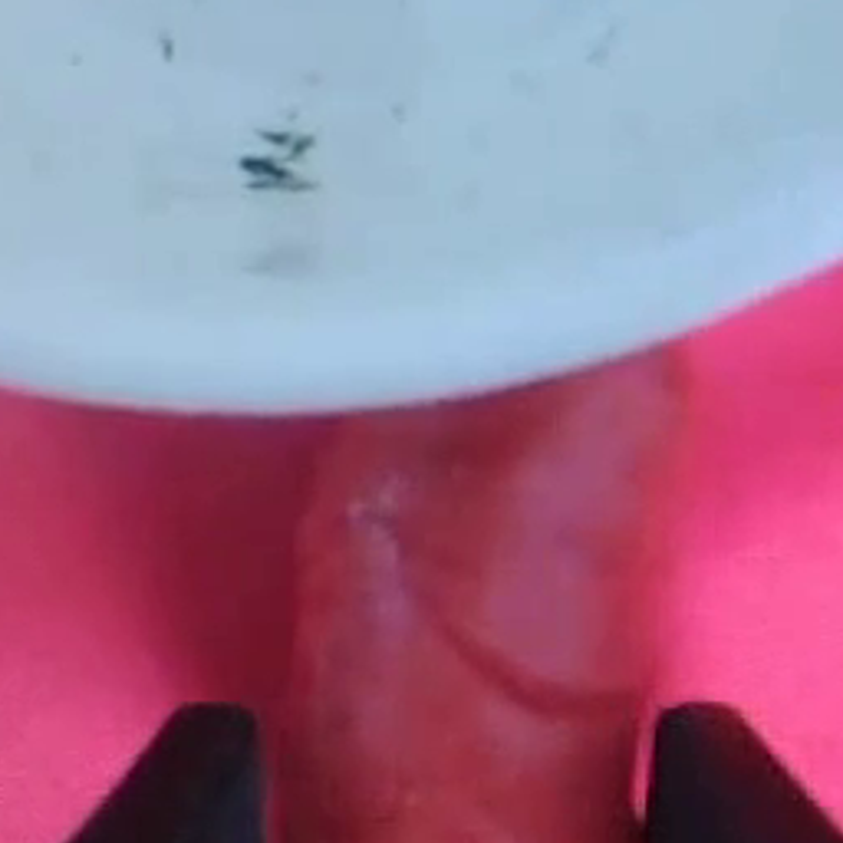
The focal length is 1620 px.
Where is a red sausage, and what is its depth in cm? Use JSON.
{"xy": [456, 735], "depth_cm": 10.8}
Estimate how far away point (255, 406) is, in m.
0.086
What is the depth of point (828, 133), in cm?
9.1
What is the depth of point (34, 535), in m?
0.138
